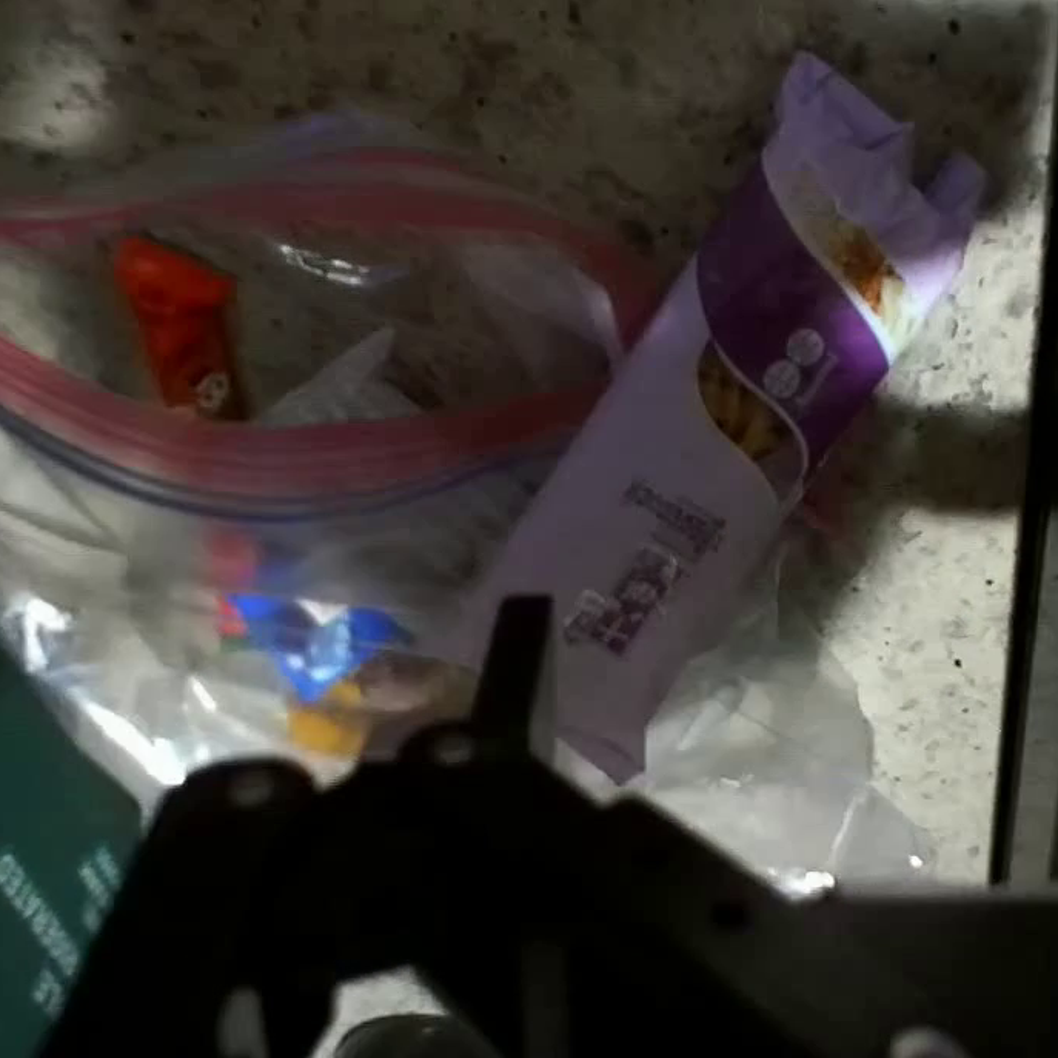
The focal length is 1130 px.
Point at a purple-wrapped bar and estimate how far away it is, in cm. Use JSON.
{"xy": [676, 488], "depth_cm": 23.8}
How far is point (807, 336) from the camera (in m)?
0.23
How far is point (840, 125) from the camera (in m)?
0.23
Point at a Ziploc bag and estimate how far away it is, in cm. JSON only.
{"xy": [216, 465], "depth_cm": 28.7}
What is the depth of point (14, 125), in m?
0.25
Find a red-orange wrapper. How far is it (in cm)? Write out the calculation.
Pixel: (177, 321)
Edge pixels: (172, 245), (184, 408)
Apparent size = sqrt((184 - 172)^2 + (408 - 245)^2) = 163 px
Physical size: about 4.0 cm
Depth = focal length * physical size / apparent size = 1130 * 4.0 / 163 = 27.7 cm
